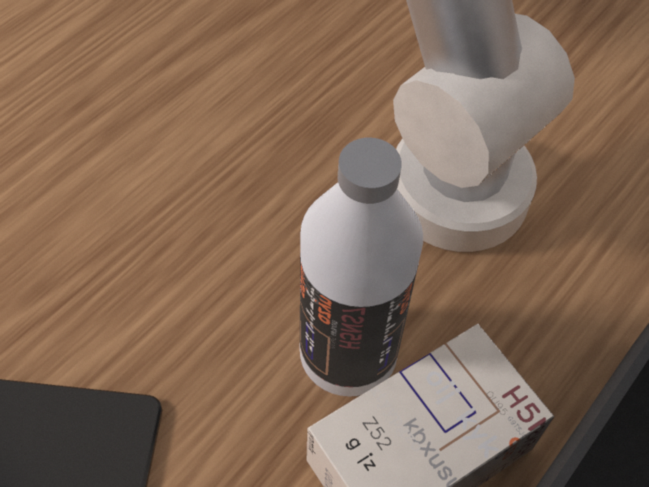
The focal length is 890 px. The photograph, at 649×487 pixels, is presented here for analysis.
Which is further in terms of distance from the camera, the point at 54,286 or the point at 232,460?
the point at 54,286

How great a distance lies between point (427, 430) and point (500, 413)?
0.146 ft

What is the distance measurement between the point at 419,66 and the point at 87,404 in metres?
0.38

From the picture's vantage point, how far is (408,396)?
520 mm

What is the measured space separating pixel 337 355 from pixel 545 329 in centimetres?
16.5

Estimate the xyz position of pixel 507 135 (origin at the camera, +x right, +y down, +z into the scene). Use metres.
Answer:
(0.111, -0.065, 0.542)

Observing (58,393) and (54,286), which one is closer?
(58,393)

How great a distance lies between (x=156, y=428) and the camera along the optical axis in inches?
22.03

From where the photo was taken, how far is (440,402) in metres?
0.52

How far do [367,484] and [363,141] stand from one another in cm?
19.3

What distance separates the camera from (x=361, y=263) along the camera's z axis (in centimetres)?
45.1

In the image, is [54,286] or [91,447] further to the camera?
[54,286]

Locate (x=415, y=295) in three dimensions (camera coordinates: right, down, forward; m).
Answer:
(0.064, 0.036, 0.624)

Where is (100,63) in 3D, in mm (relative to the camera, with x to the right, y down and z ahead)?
(-184, -148, 731)

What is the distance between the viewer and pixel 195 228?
64.8 centimetres

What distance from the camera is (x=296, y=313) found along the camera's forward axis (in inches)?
24.15

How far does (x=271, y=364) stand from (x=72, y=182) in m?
0.21

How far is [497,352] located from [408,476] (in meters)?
0.10

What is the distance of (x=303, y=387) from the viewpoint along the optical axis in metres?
0.58

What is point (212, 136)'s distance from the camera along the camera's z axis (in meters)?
0.69

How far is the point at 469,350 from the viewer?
1.762ft
